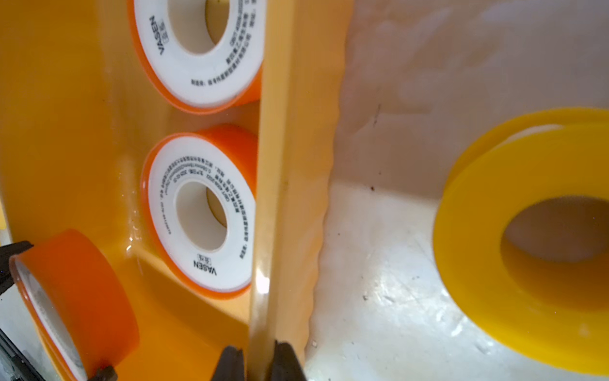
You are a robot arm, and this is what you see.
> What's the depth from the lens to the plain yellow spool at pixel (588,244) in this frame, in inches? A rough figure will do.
Around 4 in.
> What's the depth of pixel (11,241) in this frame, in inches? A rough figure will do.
Around 6 in.
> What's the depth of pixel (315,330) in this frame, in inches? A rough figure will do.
Around 6 in.
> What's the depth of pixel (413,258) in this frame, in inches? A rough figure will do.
Around 5 in.
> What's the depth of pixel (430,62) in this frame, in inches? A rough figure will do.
Around 4 in.
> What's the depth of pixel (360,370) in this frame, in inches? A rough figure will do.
Around 6 in.
